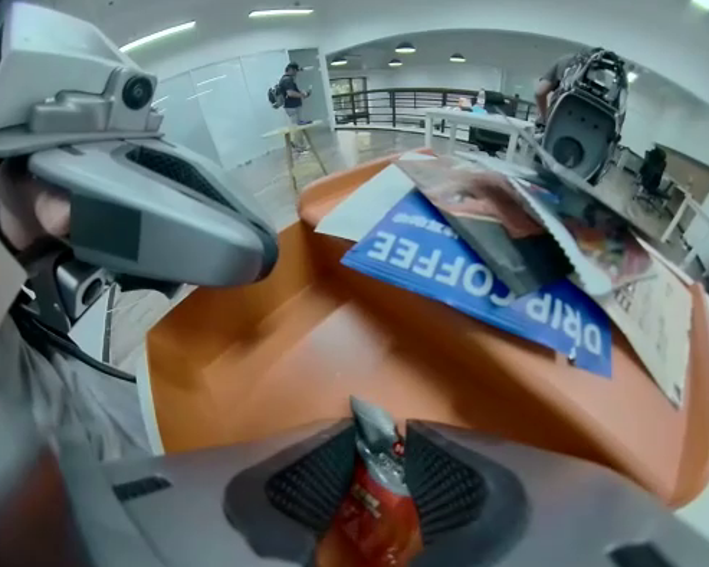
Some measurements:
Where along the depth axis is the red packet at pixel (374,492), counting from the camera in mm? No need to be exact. 79 millimeters
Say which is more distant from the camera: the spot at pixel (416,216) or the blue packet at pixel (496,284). The spot at pixel (416,216)
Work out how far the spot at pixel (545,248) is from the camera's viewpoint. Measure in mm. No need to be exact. 62 millimeters
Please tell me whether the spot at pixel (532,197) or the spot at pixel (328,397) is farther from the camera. The spot at pixel (328,397)
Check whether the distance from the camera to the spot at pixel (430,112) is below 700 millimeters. No
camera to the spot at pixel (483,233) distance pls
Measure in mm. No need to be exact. 66 millimeters
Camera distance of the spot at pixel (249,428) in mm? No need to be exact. 109 millimeters
